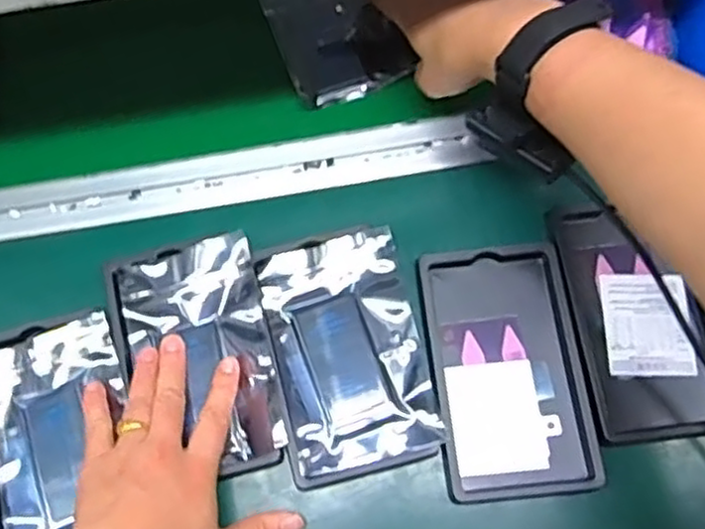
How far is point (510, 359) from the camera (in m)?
0.452
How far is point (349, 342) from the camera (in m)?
0.455
